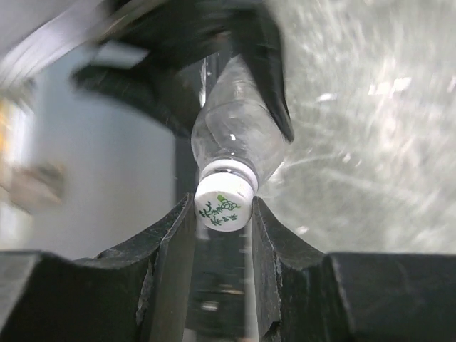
Operator: With only a small cloth at hand, which would be harder to cover completely, the white cap at (x=224, y=196) or the bottle at (x=239, y=145)?
Robot: The bottle.
Operator: If one were laid flat on top of the other, which could completely hide the other from above, the white cap at (x=224, y=196) or the bottle at (x=239, y=145)?
Robot: The bottle.
